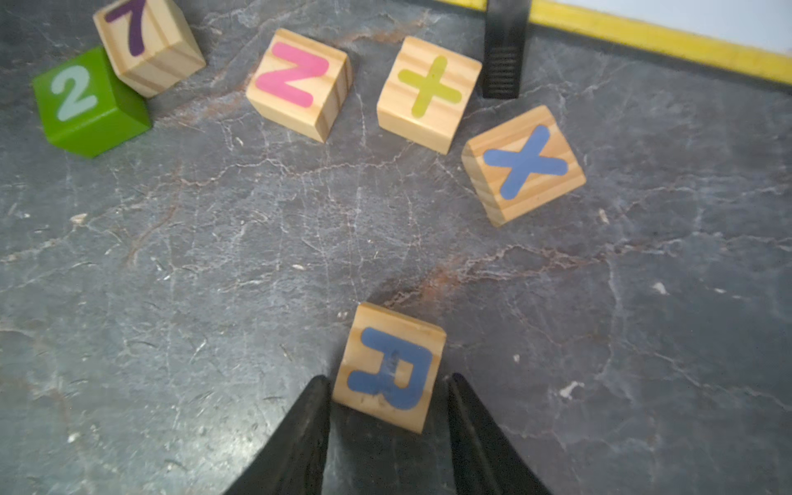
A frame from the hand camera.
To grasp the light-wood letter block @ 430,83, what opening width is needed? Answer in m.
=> about 0.029 m
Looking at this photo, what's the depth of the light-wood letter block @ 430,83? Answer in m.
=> about 0.098 m
